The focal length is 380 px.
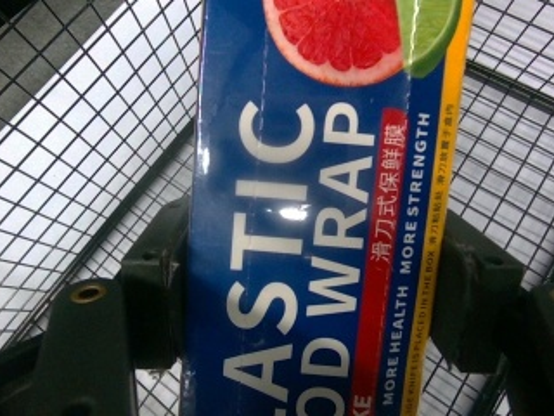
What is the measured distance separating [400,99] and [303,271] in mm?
34

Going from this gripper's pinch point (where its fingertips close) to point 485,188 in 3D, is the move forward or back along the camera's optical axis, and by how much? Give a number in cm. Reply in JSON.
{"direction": "forward", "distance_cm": 9.2}

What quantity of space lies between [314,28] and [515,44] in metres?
0.196

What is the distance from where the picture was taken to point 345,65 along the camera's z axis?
0.214ft

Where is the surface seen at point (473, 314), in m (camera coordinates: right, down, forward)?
(0.033, 0.018, 0.065)

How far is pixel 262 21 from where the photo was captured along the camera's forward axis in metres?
0.064

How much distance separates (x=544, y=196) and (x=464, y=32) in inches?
6.80

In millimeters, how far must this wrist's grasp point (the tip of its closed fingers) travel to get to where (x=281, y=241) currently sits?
47

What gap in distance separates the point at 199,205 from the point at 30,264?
0.193 meters

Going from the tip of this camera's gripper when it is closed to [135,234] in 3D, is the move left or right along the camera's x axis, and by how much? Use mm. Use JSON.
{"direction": "left", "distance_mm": 85}

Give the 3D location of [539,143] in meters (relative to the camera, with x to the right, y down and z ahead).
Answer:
(0.144, -0.036, 0.211)

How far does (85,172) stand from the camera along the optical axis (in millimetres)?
222

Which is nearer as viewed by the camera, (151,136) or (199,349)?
(199,349)

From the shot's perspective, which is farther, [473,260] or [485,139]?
[485,139]

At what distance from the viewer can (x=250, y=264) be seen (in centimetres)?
6.6

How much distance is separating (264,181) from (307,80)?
1.9cm

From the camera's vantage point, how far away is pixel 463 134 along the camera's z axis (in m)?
0.215

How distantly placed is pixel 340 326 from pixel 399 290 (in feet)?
0.040

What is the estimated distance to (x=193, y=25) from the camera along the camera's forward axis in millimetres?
244

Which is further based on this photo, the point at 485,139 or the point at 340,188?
the point at 485,139

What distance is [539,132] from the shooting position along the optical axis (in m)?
0.212

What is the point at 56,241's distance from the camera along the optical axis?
21.0 cm

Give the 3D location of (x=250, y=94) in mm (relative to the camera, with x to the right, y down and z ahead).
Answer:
(-5, -20, 65)

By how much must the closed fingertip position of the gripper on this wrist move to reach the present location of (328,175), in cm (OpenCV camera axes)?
(0.4, -1.2, -4.7)

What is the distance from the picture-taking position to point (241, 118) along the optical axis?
0.065m
